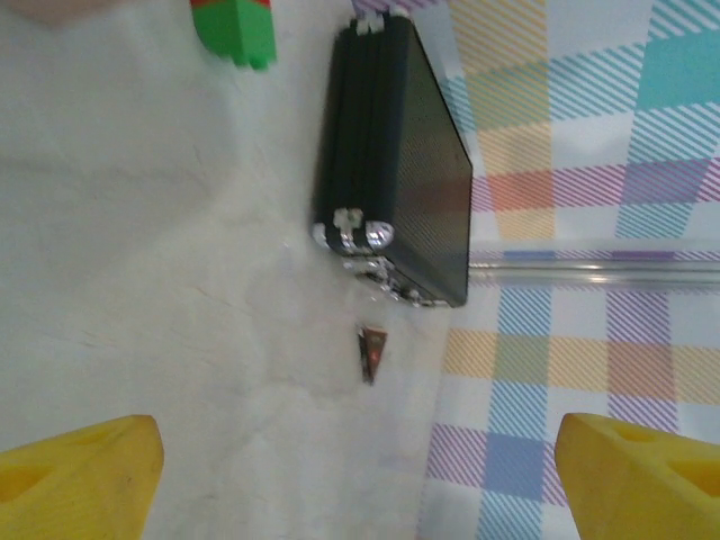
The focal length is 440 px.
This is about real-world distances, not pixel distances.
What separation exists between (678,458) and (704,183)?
2.113ft

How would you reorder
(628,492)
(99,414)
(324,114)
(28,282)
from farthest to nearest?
(324,114)
(99,414)
(28,282)
(628,492)

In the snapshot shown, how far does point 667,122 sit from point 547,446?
0.483m

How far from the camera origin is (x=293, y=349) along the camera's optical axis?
338 millimetres

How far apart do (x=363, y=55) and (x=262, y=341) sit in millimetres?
241

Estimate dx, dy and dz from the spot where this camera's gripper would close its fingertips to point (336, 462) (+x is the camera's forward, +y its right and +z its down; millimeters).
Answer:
(313, -16, 141)

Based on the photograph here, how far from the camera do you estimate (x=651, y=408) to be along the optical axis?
0.654 meters

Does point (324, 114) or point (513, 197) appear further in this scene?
point (513, 197)

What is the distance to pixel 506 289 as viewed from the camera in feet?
2.719

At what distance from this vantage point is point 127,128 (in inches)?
8.17

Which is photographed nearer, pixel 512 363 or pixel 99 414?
pixel 99 414

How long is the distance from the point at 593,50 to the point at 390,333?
0.365 m

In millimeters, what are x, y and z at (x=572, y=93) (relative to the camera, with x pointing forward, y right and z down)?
(488, 244, -198)

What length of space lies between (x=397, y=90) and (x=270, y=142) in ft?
0.365

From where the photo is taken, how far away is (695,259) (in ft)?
2.278

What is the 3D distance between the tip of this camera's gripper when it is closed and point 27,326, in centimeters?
15.0

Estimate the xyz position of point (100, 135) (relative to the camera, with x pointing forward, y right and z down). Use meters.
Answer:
(0.195, -0.113, -0.061)

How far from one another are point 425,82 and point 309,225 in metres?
0.172

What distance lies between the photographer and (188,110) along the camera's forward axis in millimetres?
241

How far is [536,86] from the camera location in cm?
48.9

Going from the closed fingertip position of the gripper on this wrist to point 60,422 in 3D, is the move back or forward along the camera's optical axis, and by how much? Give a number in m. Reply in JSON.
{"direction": "forward", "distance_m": 0.089}

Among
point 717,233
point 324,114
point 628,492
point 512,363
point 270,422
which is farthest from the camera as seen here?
point 512,363

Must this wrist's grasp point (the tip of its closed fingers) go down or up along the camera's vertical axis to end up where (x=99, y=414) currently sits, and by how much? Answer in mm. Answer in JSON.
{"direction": "down", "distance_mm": 29}

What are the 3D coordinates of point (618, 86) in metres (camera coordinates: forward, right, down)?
(0.468, 0.283, -0.199)

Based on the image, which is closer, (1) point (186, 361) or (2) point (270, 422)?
(1) point (186, 361)

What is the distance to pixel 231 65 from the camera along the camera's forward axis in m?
0.270

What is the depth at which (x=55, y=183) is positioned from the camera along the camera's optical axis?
17.9cm
